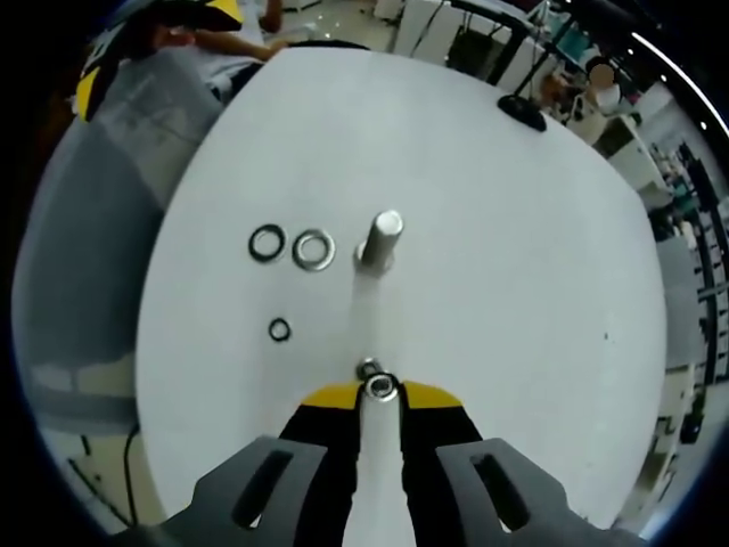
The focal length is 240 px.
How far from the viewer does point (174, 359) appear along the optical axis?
0.15m

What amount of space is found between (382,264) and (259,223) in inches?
4.46

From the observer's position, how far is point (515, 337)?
0.656ft

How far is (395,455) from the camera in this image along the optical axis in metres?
0.16

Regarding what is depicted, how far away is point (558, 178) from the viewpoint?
0.28 metres

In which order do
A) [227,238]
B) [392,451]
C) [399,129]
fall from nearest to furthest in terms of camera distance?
[392,451] < [227,238] < [399,129]

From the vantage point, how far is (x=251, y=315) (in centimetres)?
17.2

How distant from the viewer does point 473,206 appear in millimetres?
228

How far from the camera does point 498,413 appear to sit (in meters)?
0.18

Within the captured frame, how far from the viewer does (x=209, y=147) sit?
20.5cm

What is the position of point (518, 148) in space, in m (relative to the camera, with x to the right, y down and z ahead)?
(0.217, -0.195, 0.275)

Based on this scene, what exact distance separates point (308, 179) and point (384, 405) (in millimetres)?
207

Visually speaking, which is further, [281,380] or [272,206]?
[272,206]

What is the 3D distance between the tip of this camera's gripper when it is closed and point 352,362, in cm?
5.3

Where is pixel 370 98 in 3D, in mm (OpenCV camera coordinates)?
(-3, -237, 253)

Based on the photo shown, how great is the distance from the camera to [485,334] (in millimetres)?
196

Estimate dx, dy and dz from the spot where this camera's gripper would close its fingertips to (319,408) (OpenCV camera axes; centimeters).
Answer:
(-2.4, -1.5, -4.8)

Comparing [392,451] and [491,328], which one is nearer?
[392,451]

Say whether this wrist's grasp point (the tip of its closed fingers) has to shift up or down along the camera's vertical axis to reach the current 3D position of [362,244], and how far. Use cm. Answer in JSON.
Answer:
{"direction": "up", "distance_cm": 9.0}

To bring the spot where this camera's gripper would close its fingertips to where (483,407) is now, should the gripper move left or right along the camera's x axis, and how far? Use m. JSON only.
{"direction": "right", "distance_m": 0.095}

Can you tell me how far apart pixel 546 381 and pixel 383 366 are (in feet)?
0.60

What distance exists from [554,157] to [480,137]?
0.572 ft

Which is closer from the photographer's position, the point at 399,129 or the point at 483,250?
the point at 483,250

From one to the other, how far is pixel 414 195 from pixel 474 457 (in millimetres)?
214

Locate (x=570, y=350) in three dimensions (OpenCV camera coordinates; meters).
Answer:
(0.233, 0.085, 0.208)

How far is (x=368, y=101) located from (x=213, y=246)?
25.1 cm

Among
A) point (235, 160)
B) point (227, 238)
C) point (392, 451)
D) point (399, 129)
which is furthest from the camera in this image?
point (399, 129)
